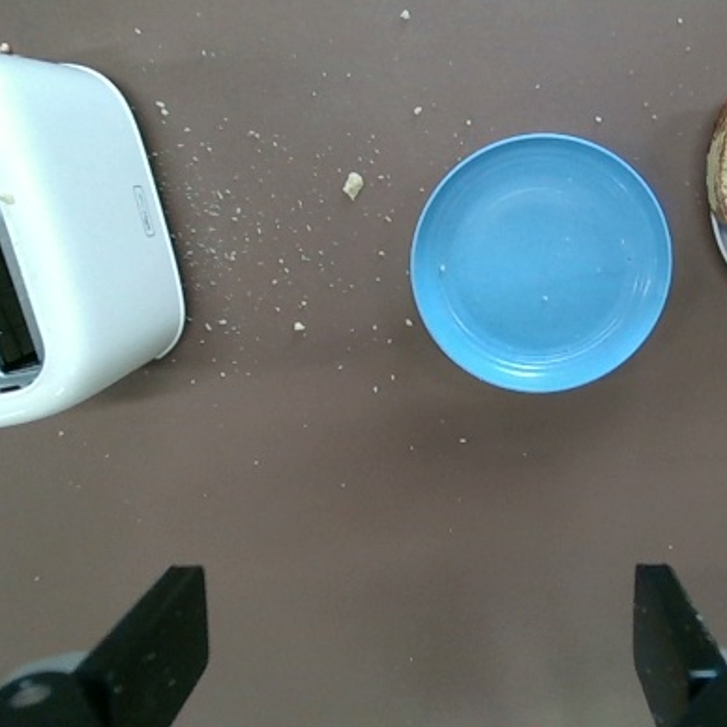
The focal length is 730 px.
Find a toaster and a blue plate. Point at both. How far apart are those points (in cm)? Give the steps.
Toaster: at (15, 156), depth ~ 40.2 cm
Blue plate: at (540, 268), depth ~ 56.8 cm
Gap in the image plane ~ 31.4 cm
Depth gap = 56.8 - 40.2 = 16.6 cm
Total distance = sqrt(gap in the image plane**2 + depth gap**2) = sqrt(31.4**2 + 16.6**2) = 35.5 cm
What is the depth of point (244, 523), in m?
0.62
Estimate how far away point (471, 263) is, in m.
0.57
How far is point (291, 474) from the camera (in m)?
0.61
